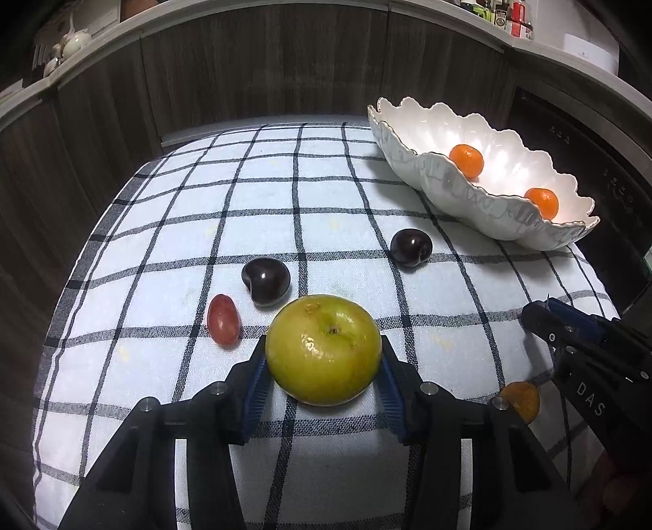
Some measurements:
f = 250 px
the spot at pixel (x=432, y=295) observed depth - 153 millimetres
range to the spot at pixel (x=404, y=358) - 126 millimetres
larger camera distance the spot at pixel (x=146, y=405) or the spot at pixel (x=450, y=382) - the spot at pixel (x=450, y=382)
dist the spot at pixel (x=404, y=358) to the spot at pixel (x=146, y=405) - 123 millimetres
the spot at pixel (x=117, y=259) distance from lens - 157 millimetres
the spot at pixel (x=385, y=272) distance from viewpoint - 163 millimetres
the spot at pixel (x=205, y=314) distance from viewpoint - 137 millimetres
